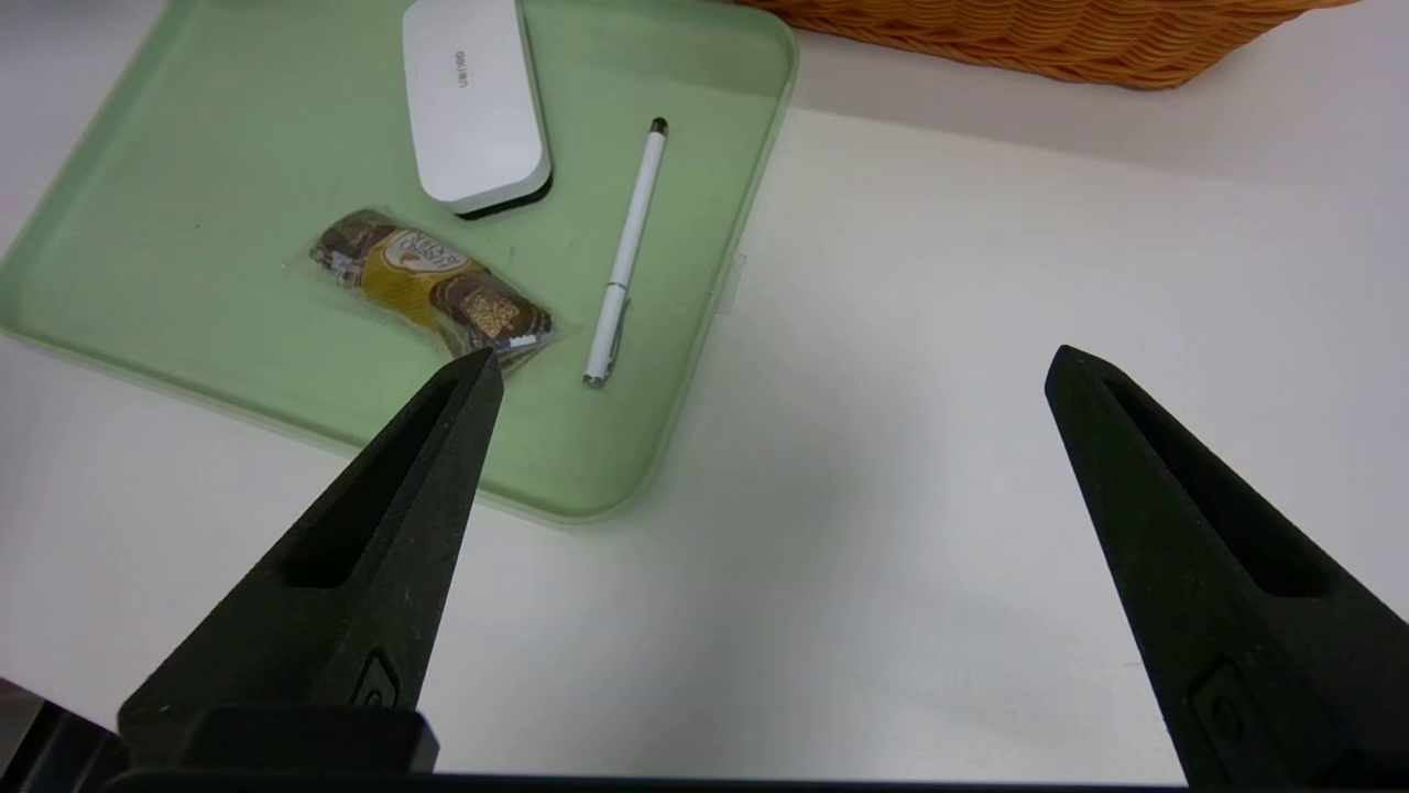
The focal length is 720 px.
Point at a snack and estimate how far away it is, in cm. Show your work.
Position in the image: (383, 257)
Edge pixels: (413, 321), (456, 251)
Apparent size = sqrt((456 - 413)^2 + (321 - 251)^2) = 82 px
True size ≈ 3.6 cm
Depth = focal length * true size / apparent size = 720 * 3.6 / 82 = 31.6 cm
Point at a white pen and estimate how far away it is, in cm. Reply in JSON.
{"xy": [613, 304], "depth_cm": 31.8}
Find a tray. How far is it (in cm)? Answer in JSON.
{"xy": [247, 141], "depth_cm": 39.2}
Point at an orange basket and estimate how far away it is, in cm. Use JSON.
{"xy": [1127, 42], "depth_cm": 29.3}
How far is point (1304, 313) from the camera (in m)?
0.282
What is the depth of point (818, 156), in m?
0.337
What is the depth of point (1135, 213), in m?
0.306
